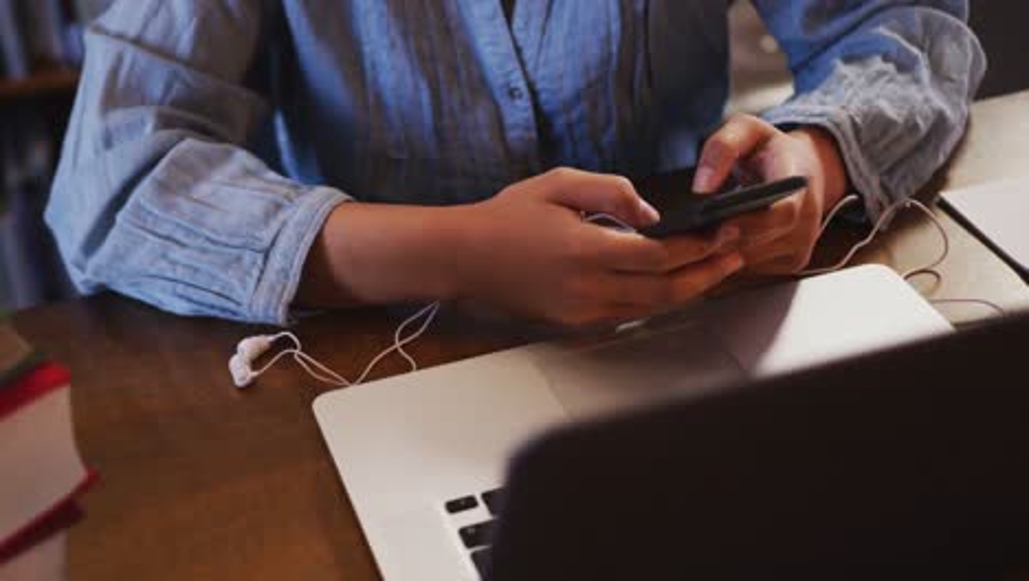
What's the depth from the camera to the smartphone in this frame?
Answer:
1.23 m
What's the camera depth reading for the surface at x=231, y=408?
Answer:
1.31 m
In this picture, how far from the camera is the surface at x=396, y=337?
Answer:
1.37 m
